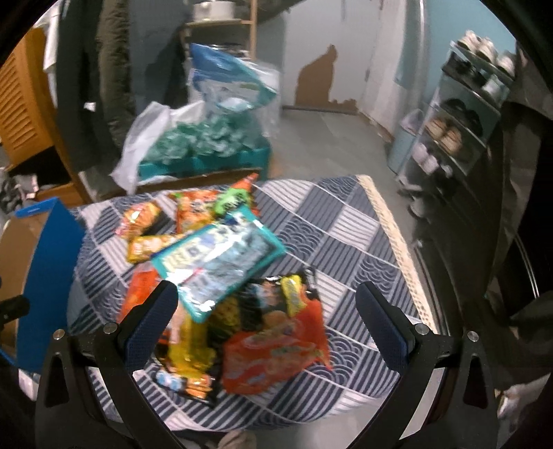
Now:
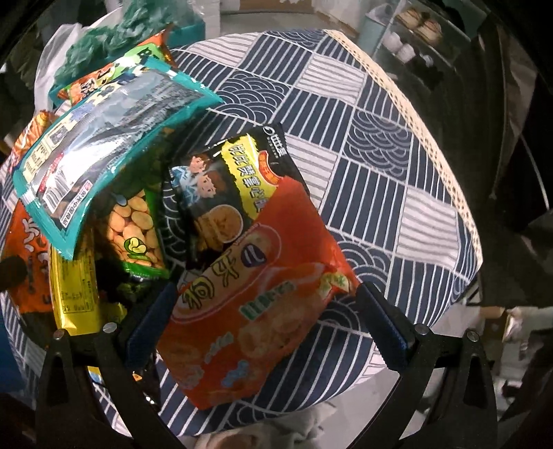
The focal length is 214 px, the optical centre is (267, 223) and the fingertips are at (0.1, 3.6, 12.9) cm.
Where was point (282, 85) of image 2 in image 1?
[320, 231]
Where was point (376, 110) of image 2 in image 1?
[378, 254]
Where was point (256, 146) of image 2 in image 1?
[300, 281]
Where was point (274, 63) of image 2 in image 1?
[319, 212]
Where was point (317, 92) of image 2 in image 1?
[342, 239]
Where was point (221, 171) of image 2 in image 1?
[280, 293]
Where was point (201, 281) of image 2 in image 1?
[259, 334]
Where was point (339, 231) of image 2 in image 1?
[336, 331]
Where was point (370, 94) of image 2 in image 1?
[377, 242]
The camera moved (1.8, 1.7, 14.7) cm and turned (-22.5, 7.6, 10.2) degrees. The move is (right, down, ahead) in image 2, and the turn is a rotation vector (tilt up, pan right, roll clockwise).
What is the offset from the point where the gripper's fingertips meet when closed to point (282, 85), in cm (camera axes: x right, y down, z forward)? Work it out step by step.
In image 1: (320, 231)
Lens distortion: too large to triangulate
Estimated depth: about 20.3 cm
Right of the camera: about 1.6 cm
Down from the camera: about -15.5 cm
Offset = (right, down, depth) - fingertips = (1.6, -15.5, 20.3) - (0.1, 3.6, 12.9) = (1.5, -19.1, 7.4) cm
Would the fingertips close on that exact spot? no
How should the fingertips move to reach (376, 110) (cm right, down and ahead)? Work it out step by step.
In image 1: (378, 254)
Lens distortion: too large to triangulate
Estimated depth: about 19.2 cm
Right of the camera: about 12.2 cm
Down from the camera: about -12.7 cm
Offset = (right, down, depth) - fingertips = (12.2, -12.7, 19.2) - (0.1, 3.6, 12.9) = (12.1, -16.3, 6.3) cm
Would the fingertips close on that exact spot? no
